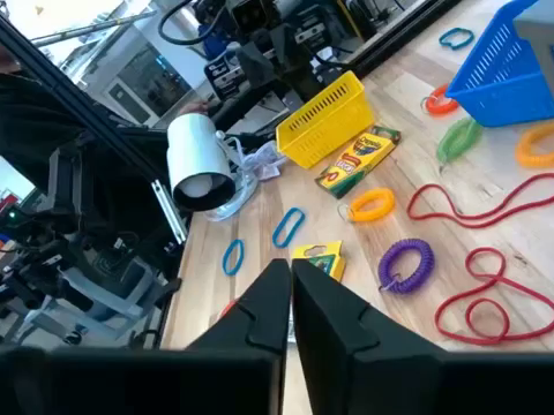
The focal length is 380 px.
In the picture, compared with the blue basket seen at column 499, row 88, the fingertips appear lower.
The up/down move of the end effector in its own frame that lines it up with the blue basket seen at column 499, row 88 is 4 centimeters up.
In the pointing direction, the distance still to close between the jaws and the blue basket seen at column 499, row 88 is 24 centimeters.
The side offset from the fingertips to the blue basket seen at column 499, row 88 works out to 20 centimeters right.
